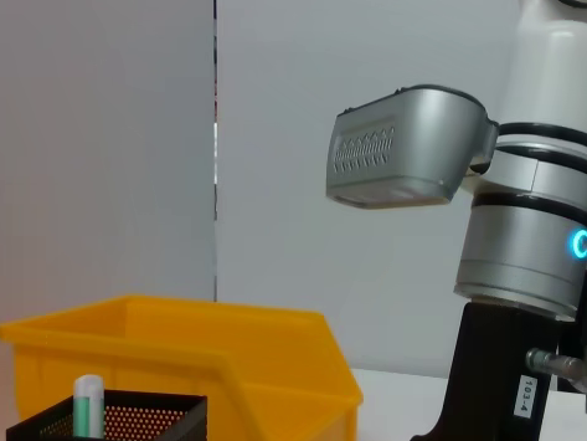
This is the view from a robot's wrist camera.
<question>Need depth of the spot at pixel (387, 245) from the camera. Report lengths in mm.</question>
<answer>862 millimeters</answer>
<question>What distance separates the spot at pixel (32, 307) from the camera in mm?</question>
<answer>640 millimeters</answer>
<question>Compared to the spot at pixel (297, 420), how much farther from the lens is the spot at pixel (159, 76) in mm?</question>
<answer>240 millimeters</answer>
